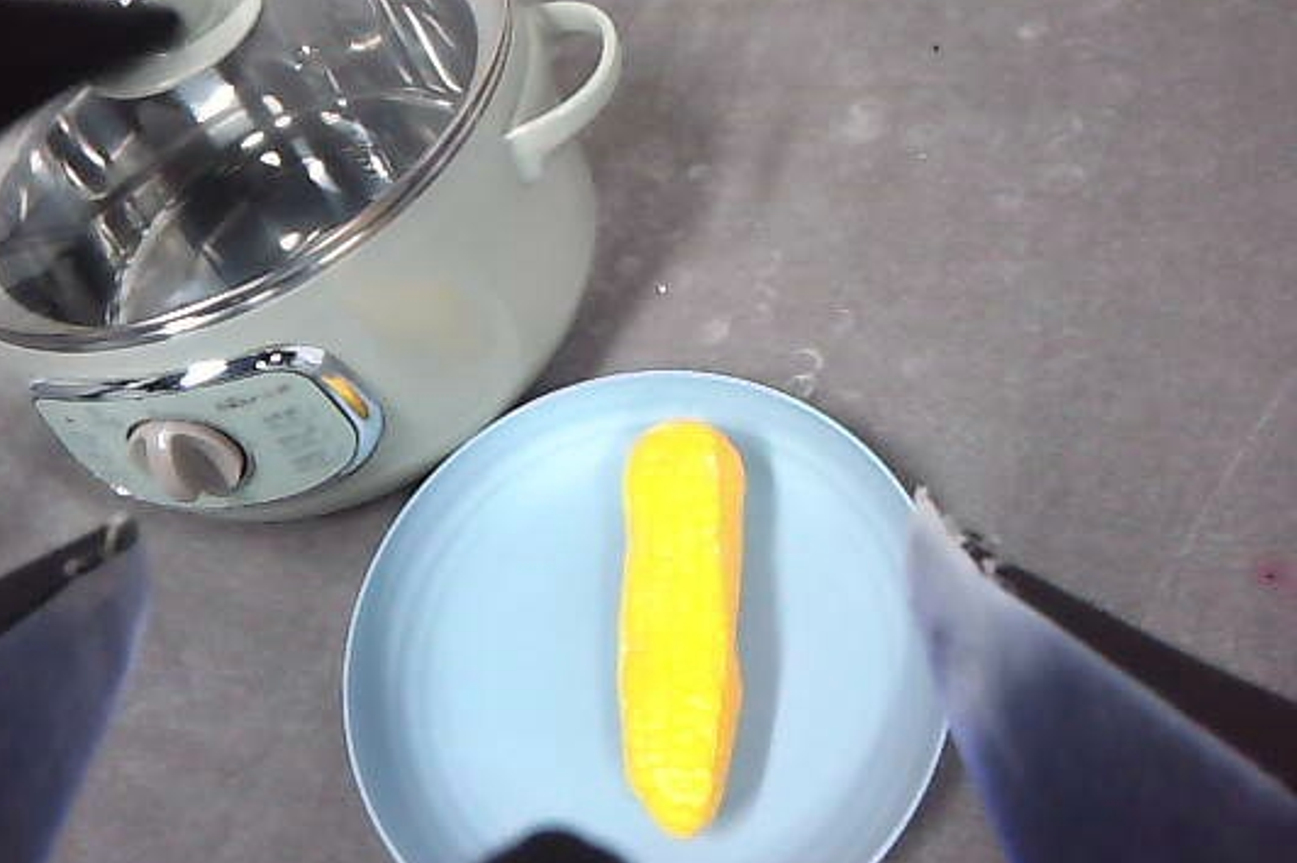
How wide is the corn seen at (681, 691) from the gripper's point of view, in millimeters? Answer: 36 millimeters.
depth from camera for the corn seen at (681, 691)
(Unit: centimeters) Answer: 32.8 centimeters.
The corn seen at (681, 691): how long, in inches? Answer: 5.2 inches.
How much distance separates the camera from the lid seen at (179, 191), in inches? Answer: 19.7 inches.
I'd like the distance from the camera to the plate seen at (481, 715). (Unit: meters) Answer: 0.375 meters.
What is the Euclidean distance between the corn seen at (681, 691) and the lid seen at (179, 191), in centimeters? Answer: 31.8 centimeters.
